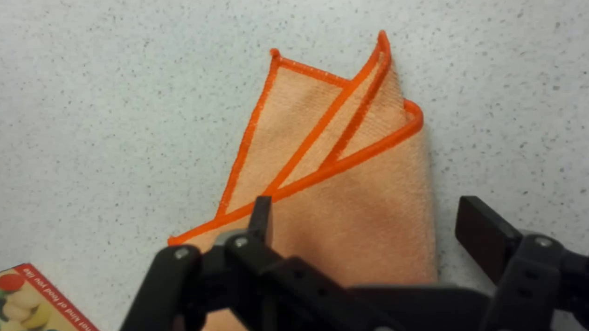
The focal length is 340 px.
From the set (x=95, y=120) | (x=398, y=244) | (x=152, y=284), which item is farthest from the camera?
(x=95, y=120)

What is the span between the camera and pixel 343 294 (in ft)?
0.275

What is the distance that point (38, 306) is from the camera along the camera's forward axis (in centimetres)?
24.1

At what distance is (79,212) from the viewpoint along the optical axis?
9.90 inches

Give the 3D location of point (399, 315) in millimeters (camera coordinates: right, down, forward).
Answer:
(26, 37, 85)

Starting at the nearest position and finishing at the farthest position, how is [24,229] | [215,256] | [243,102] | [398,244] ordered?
[215,256] < [398,244] < [243,102] < [24,229]

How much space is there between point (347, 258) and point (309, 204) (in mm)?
34

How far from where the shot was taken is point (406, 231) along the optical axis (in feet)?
0.548

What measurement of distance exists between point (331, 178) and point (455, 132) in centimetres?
7.0

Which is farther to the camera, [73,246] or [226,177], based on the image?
[73,246]

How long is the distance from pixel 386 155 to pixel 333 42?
7.5 cm

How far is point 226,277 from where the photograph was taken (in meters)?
0.114

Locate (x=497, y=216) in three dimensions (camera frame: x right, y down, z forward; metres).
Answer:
(0.079, 0.020, 0.134)

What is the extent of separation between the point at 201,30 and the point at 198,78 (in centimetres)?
3.0

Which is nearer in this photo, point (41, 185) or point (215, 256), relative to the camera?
point (215, 256)

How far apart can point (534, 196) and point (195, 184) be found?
192mm

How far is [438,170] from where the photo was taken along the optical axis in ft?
0.601

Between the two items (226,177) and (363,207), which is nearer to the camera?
(363,207)

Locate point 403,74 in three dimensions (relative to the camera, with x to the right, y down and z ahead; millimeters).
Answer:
(59, -49, 185)

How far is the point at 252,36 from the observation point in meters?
0.208

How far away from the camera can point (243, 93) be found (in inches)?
8.33

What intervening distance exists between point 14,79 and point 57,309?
0.175 m

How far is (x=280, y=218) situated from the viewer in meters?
0.193
